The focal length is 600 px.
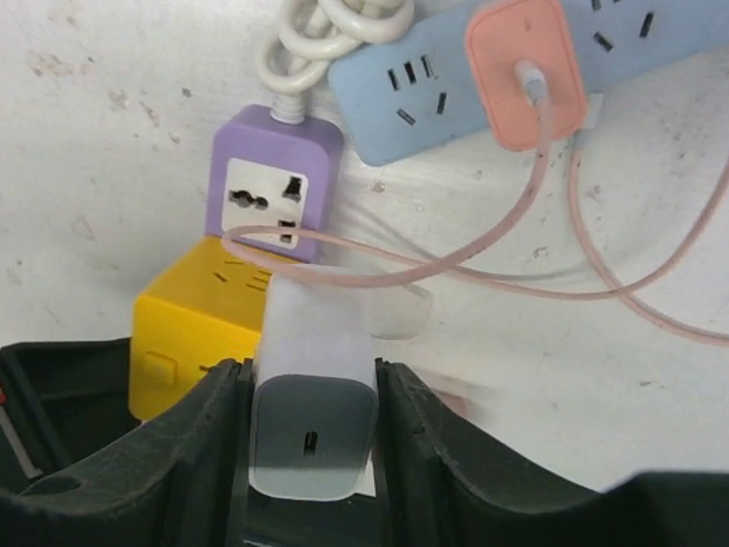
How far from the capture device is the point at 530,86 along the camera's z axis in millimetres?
167

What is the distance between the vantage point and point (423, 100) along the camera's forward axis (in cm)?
22.5

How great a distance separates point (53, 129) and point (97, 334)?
117 millimetres

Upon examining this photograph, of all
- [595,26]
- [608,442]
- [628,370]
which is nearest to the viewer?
[595,26]

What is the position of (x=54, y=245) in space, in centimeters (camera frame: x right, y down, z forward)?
(-16.5, -1.5, 30.7)

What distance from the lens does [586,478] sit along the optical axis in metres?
0.334

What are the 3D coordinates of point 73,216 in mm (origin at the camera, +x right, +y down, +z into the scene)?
(-149, -29, 298)

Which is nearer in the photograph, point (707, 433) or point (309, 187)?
point (309, 187)

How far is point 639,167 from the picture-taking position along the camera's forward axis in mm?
254

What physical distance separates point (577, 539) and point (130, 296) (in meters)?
0.309

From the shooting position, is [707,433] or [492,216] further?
[707,433]

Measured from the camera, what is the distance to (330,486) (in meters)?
0.137

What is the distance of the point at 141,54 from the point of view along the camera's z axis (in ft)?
0.841

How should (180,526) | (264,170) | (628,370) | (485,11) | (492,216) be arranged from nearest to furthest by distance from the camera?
(180,526), (485,11), (264,170), (492,216), (628,370)

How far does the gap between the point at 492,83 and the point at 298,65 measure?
0.292 ft

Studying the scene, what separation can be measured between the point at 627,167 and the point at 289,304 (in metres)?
0.176

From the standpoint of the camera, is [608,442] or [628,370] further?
[608,442]

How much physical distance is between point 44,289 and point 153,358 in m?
0.147

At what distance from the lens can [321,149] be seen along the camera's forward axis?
236 millimetres

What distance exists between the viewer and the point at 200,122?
26.7 cm

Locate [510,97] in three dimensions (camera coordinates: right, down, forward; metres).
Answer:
(0.042, -0.051, 0.181)

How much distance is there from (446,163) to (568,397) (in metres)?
0.138

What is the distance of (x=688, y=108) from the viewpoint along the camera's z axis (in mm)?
242
